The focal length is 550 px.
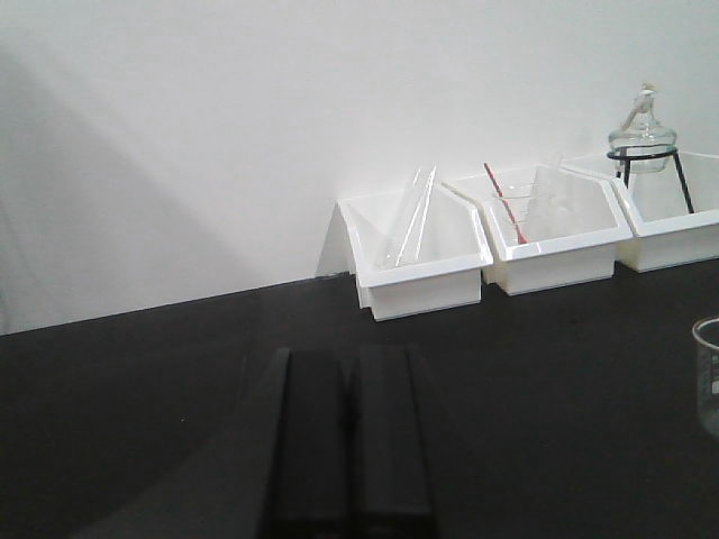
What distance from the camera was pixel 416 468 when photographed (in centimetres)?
7.7

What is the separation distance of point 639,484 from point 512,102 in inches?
23.11

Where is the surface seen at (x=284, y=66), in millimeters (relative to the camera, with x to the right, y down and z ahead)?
(-84, -243, 759)

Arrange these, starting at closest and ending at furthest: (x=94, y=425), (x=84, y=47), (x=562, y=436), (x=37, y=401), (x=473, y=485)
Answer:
(x=473, y=485) < (x=562, y=436) < (x=94, y=425) < (x=37, y=401) < (x=84, y=47)

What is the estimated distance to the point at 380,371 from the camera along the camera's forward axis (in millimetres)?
102

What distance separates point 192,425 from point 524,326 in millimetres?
338

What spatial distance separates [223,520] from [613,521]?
0.34 metres

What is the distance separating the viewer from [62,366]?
66.1 centimetres

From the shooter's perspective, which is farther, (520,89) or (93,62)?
(520,89)

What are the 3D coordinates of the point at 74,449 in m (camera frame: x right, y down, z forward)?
(-0.236, 0.179, 0.485)

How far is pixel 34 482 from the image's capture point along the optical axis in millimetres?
449

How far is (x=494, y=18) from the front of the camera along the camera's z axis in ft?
2.55

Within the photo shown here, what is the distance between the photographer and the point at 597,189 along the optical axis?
0.66 meters

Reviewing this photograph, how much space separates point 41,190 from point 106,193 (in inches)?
3.31

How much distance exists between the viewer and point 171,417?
0.51 meters

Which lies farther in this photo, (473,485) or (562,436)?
(562,436)

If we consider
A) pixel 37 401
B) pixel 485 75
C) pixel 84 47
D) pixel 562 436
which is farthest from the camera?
pixel 485 75

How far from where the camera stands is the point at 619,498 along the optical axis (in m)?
0.34

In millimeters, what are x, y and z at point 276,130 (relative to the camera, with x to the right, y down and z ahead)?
(-97, -160, 780)

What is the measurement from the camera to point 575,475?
0.37m

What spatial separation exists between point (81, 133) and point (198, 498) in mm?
782

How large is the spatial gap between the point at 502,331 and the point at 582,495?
9.12 inches
